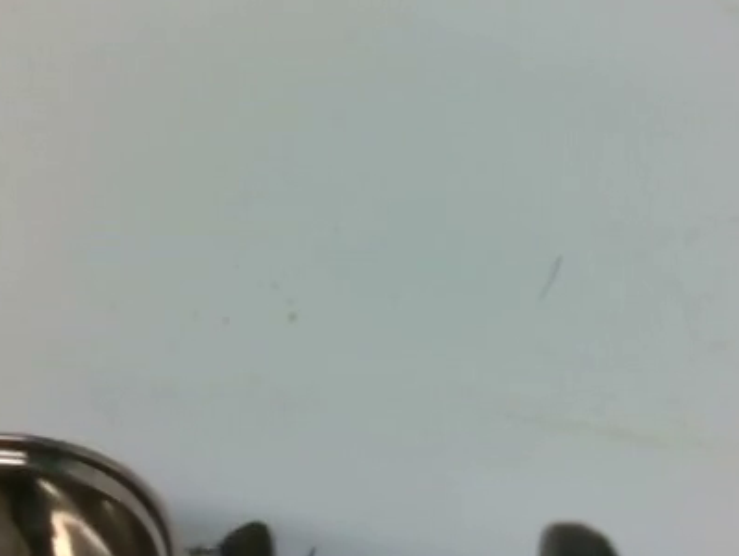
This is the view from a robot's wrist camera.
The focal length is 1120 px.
> Check whether the spot at pixel <15, 212> lies at a greater depth than the spot at pixel <545, 45>.
yes
> From the camera's point of view, is the spot at pixel <217, 369> or the spot at pixel <449, 240> farther away?
spot at pixel <217, 369>
> Give an estimate of the distance between the white wall at pixel <388, 115> and the spot at pixel <639, 156>. [centimeters]
12.0
> The spot at pixel <639, 156> nearer to the lens than the spot at pixel <134, 391>?
yes
> distance from camera to the white wall at pixel <388, 115>? [centimeters]
54.0
> Can you tell how far the spot at pixel <36, 25> is from the camera? [centimeters]
58.3
> For the log: distance between the spot at pixel <449, 240> and the spot at pixel <134, 391>? [centimeters]
22.9
